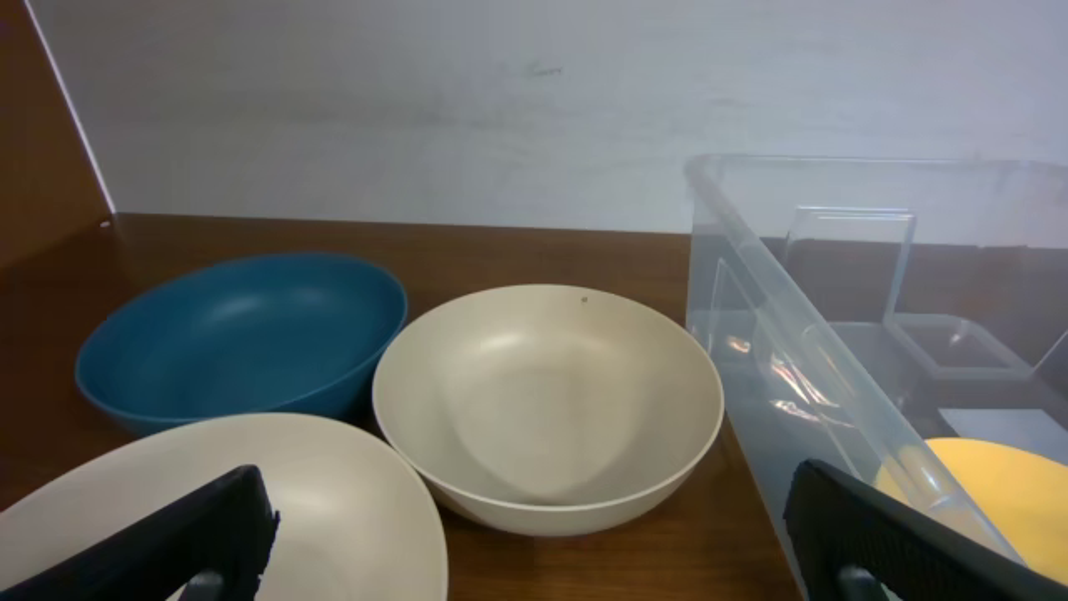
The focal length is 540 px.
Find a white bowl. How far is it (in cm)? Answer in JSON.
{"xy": [551, 391], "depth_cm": 37.8}
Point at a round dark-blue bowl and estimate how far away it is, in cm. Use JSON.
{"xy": [257, 336], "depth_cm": 43.0}
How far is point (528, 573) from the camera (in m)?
0.27
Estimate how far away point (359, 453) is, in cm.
26.9
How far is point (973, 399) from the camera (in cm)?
37.0
